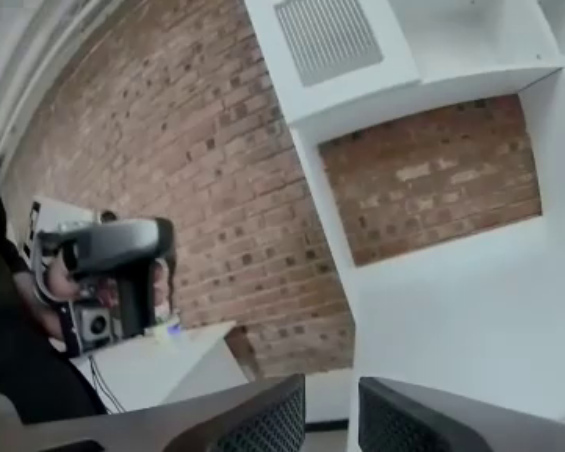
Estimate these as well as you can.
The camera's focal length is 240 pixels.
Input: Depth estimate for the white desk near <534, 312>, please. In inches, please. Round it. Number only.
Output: 12
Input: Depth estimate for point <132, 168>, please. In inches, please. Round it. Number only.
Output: 42
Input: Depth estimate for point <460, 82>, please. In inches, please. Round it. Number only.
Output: 17
